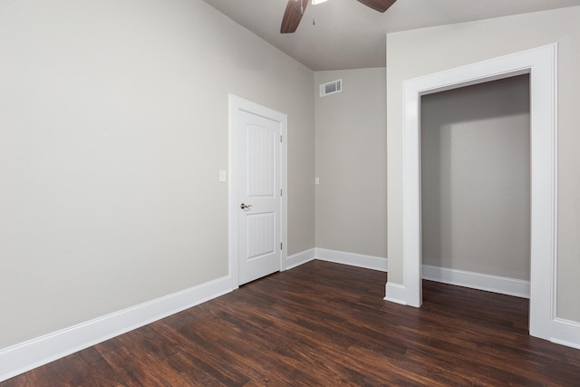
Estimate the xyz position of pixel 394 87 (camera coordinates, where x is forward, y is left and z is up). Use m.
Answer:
(2.84, -1.09, 1.10)

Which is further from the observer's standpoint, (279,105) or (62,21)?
(279,105)

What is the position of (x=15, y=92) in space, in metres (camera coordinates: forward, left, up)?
(1.72, 1.72, 0.63)

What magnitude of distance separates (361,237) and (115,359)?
3.17 metres

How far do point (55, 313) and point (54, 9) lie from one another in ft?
6.79

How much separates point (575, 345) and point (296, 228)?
2.95 metres

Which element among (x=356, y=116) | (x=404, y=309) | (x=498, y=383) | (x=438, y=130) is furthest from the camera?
(x=356, y=116)

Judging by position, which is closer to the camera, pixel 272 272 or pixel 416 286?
pixel 416 286

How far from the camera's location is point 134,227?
2.29 meters

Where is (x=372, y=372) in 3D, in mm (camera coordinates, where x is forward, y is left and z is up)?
(1711, -514, -1124)

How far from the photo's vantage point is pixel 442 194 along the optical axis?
340 cm

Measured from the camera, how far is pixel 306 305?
2688mm

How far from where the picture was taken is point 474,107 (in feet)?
10.4

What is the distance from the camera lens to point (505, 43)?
2.29 metres

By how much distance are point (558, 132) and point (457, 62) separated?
0.99m

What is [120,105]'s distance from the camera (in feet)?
7.18

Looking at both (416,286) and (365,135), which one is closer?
(416,286)

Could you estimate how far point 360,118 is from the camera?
158 inches

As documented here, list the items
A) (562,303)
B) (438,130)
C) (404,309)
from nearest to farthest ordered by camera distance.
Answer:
(562,303) < (404,309) < (438,130)

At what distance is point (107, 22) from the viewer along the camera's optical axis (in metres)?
2.10

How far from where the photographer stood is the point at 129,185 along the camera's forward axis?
2250mm

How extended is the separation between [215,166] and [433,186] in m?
2.68

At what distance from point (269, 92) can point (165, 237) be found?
2.20 metres
